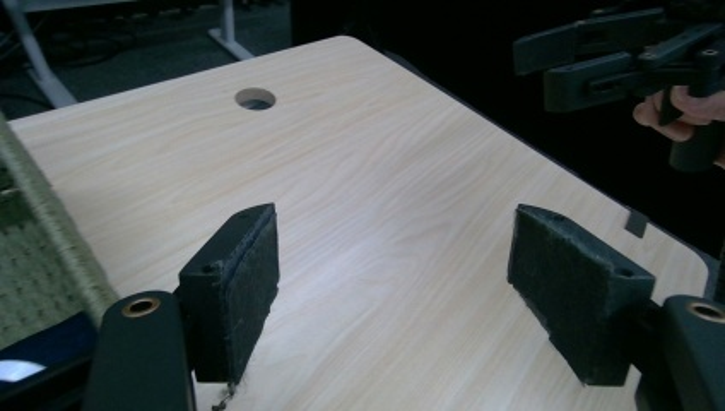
Prompt: Tell me: the surface at (218, 115) or the surface at (544, 216), which is nearer the camera? Answer in a sentence.
Response: The surface at (544, 216) is closer.

Prompt: Tell me: the surface at (23, 41) or the surface at (406, 137), which is nearer the camera? Answer in a sentence.
Response: The surface at (406, 137) is closer.

Prompt: Tell me: the surface at (137, 89) or the surface at (153, 59), which is nearer the camera? Answer in a sentence.
Response: The surface at (137, 89) is closer.

